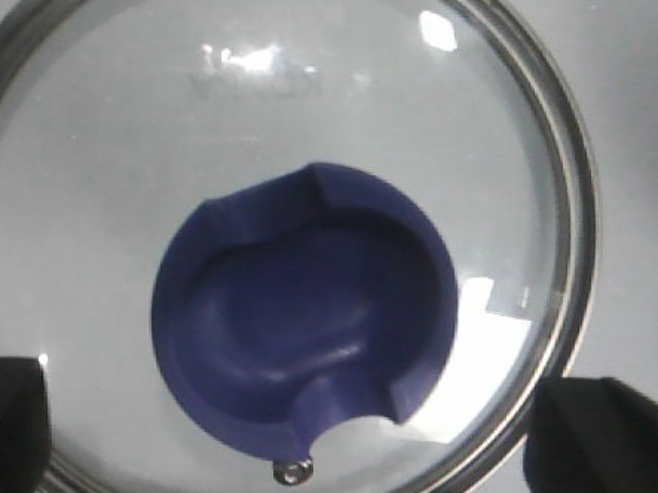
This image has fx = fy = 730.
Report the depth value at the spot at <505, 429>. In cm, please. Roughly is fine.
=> It's 22 cm away.
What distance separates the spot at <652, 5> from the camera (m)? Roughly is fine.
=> It's roughly 0.21 m from the lens.
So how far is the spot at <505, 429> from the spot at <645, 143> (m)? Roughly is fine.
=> 0.09 m or so.
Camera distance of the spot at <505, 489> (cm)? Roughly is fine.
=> Close to 23 cm.
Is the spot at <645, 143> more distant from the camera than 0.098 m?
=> yep
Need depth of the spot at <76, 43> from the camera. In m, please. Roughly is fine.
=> The depth is 0.18 m.
